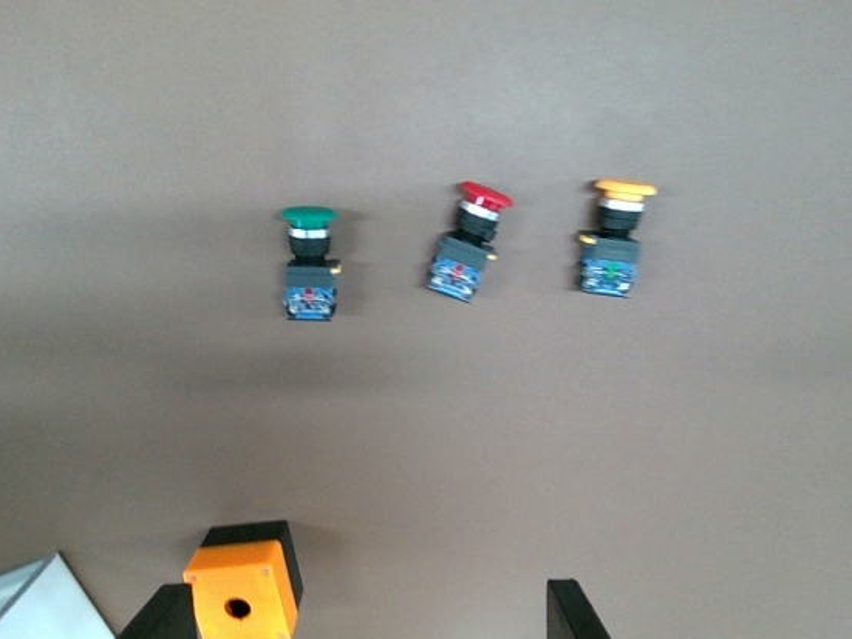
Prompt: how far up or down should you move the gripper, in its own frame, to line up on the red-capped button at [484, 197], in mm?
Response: Up by 149 mm

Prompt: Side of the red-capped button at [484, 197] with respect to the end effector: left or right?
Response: Right

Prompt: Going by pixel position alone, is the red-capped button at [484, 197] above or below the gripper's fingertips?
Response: Above

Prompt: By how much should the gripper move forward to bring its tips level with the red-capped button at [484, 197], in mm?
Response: 253 mm

